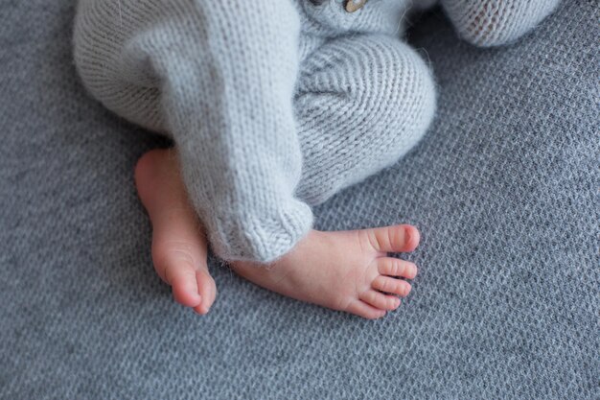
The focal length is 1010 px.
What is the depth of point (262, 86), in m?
0.367
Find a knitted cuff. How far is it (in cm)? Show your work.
Location: (259, 233)
Opposite edges: (211, 242), (311, 223)
Span in pixels = √((311 - 211)² + (242 - 223)²) = 102 px
Real span ≈ 3.9 cm
Distance from the camera = focal length · real span / span in pixels = 1010 · 3.9 / 102 = 38.6 cm
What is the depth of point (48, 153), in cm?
45.0
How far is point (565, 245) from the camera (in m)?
0.428
